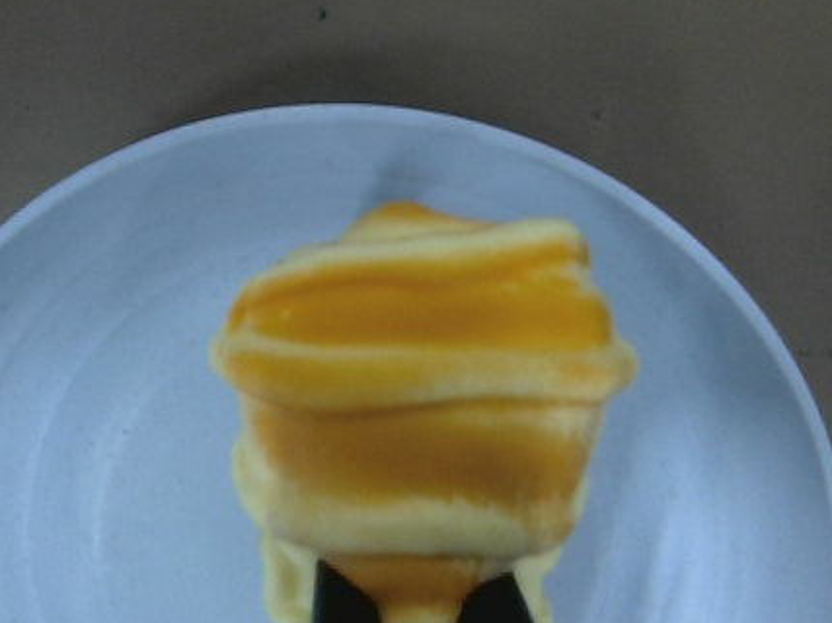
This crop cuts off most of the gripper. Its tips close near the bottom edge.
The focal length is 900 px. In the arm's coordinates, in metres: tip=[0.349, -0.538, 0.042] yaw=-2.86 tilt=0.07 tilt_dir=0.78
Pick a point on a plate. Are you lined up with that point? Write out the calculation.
Plate: at (57, 544)
Going straight down, the gripper lands at: (413, 618)
Error right in the image: about -0.080 m
Error up in the image: about -0.004 m
Image right, in the arm's axes = (cos(yaw), sin(yaw)) = (cos(-2.86), sin(-2.86)) = (-0.961, -0.278)
Image up, in the arm's axes = (-sin(yaw), cos(yaw)) = (0.278, -0.961)
Move = error right * image right + error up * image up = -0.080 * (-0.961, -0.278) + (-0.004) * (0.278, -0.961) = (0.076, 0.026) m
Goal = tip + move = (0.349, -0.538) + (0.076, 0.026) = (0.425, -0.512) m
Length of the move = sqrt(0.076^2 + 0.026^2) = 0.080 m
Lined up (within 0.02 m)? 0.080 >= 0.02, so no
